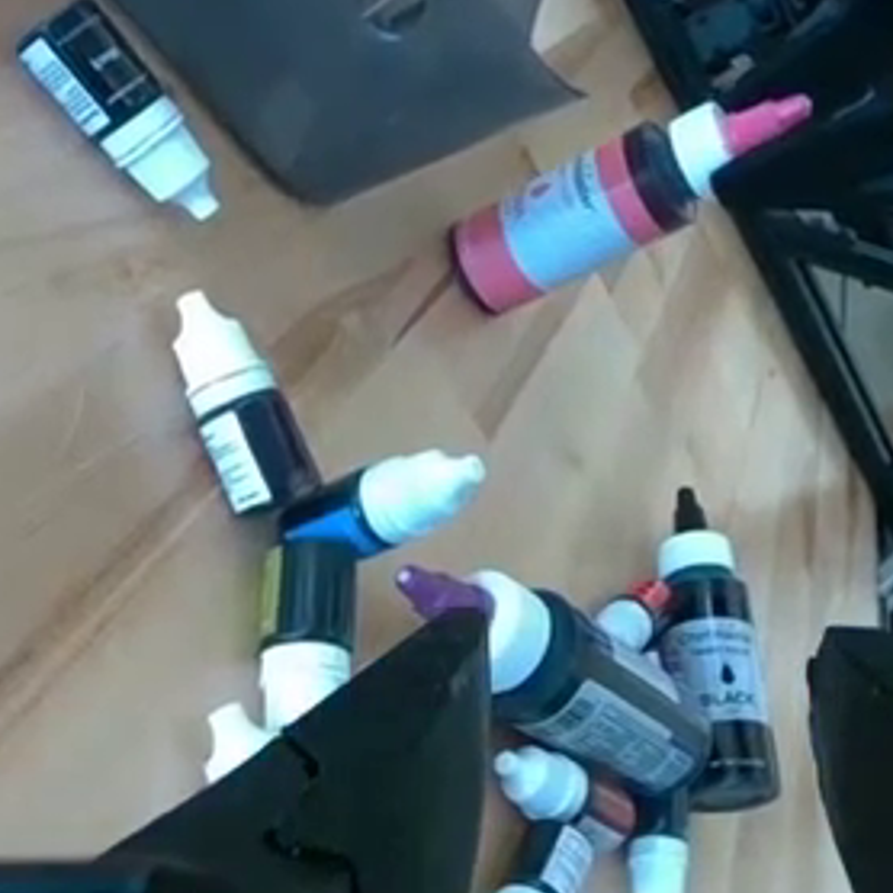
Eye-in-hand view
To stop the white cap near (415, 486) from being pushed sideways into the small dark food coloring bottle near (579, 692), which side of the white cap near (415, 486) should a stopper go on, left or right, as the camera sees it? right
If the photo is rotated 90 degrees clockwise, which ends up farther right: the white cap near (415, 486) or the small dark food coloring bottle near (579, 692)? the white cap
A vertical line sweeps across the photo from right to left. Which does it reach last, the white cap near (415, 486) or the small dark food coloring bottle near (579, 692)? the white cap
